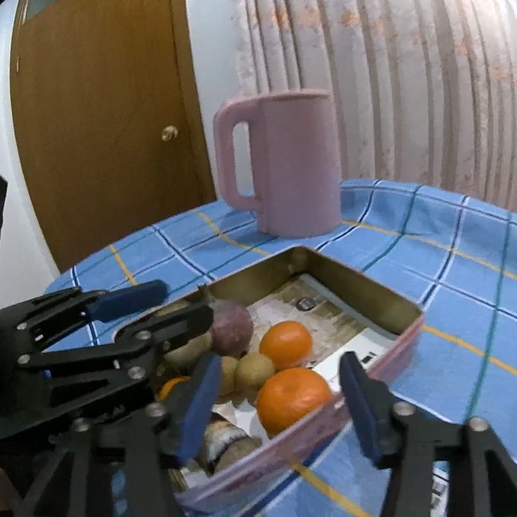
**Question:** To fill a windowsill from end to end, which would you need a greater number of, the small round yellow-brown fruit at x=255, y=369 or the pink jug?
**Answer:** The small round yellow-brown fruit.

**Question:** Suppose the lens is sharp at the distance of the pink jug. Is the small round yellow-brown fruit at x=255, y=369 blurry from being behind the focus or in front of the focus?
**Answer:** In front of the focus.

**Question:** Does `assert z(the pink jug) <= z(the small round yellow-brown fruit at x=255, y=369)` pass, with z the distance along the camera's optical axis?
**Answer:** No.

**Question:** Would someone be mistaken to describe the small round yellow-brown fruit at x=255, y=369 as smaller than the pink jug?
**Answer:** No.

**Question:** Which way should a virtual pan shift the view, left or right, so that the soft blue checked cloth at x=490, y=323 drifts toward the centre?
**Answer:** Right.

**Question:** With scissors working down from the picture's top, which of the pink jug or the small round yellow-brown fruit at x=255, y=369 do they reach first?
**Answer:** The pink jug.

